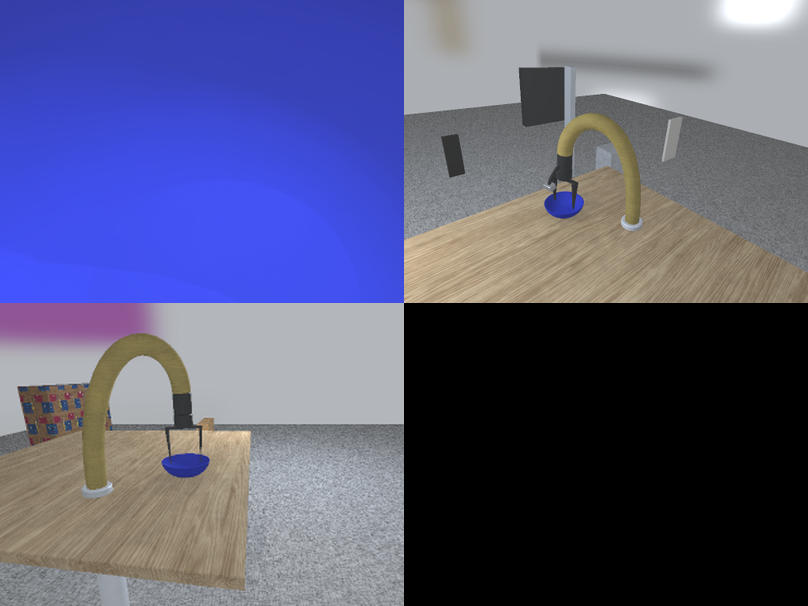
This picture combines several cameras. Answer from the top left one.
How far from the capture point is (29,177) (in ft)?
0.48

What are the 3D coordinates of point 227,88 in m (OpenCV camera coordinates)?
(0.006, -0.014, 0.139)

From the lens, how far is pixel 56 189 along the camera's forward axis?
15.1 cm

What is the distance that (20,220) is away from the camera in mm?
151

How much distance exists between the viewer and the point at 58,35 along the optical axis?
0.12 meters

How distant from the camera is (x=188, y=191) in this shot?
0.500 ft

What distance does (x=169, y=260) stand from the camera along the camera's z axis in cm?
15.6

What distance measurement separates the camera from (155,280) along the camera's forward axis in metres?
0.16

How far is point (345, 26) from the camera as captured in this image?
117mm

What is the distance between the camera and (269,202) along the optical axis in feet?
0.50
